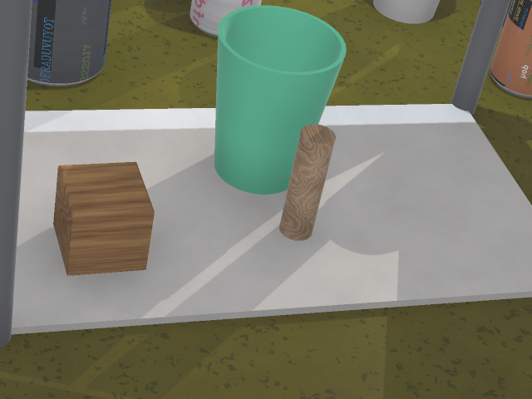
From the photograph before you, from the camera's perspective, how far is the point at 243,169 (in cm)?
80.8

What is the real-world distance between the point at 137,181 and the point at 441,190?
23.1 cm

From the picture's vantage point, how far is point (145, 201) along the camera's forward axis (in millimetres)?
720

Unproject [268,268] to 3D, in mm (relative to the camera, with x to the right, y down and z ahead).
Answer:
(1, 41, 765)

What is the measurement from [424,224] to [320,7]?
0.29 meters

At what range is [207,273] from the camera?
0.75m

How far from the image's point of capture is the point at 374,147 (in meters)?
0.89

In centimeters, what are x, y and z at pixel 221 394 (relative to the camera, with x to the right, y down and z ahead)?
(-2.4, 10.5, 68.4)

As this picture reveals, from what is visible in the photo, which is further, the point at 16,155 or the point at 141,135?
the point at 141,135

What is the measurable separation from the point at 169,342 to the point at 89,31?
260mm

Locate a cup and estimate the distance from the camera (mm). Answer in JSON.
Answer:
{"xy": [269, 96], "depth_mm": 763}

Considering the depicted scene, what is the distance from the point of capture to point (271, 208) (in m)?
0.81

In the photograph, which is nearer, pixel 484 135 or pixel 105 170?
pixel 105 170

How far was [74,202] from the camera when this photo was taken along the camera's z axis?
70.9cm

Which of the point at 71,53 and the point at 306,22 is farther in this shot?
the point at 71,53

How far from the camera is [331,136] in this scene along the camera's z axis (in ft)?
2.47

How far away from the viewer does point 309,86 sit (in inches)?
29.99

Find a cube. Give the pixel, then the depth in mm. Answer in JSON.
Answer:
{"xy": [102, 218], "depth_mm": 708}

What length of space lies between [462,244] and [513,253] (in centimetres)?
3.4
